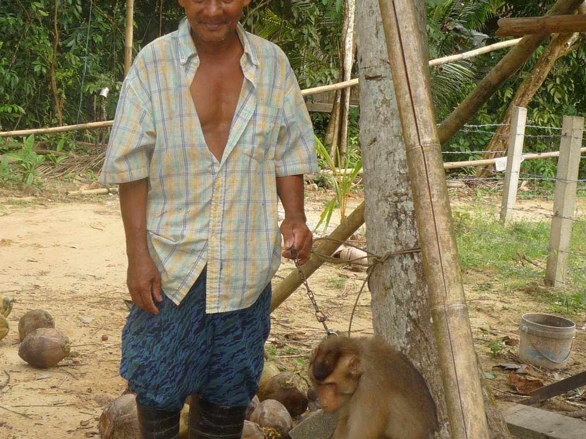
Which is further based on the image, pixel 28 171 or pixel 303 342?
pixel 28 171

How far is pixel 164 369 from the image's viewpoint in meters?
2.48

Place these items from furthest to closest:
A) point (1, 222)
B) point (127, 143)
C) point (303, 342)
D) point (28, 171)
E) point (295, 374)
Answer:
point (28, 171)
point (1, 222)
point (303, 342)
point (295, 374)
point (127, 143)

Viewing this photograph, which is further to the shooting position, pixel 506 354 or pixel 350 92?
pixel 350 92

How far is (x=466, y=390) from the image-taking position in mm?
1826

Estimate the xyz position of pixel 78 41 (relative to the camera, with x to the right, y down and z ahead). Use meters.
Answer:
(-3.30, -2.73, 11.33)

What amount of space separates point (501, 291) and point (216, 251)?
4470 mm

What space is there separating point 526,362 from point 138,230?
3.03m

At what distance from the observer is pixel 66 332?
458 cm

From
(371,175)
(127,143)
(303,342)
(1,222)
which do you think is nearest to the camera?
(127,143)

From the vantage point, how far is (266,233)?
2553 millimetres

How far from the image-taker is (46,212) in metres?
8.04

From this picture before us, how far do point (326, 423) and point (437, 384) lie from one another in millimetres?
519

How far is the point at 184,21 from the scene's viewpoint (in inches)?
99.1

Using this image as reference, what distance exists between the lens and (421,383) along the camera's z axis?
8.32ft

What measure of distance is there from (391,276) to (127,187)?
99cm

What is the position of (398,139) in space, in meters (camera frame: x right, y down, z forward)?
(0.37, -0.28, 2.66)

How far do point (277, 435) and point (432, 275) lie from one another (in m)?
1.77

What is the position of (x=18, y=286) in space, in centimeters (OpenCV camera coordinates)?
(-203, 49, 541)

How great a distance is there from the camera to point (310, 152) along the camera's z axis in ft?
8.63

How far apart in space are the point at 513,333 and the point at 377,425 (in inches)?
123

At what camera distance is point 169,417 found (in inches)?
102

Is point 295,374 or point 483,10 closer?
point 295,374
